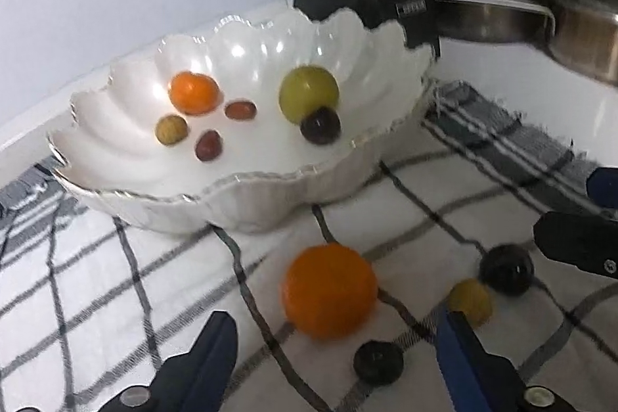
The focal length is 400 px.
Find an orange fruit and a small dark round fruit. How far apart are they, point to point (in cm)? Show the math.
Orange fruit: pixel (331, 285), depth ~ 17.7 cm
Small dark round fruit: pixel (379, 363), depth ~ 16.8 cm
Offset across the image ~ 4.0 cm
Depth offset = 17.7 - 16.8 = 0.9 cm
Distance = sqrt(offset across the image**2 + depth offset**2) = sqrt(4.0**2 + 0.9**2) = 4.1 cm
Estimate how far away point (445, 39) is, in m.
0.472
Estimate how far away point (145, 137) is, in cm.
32.2
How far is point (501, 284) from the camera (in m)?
0.191
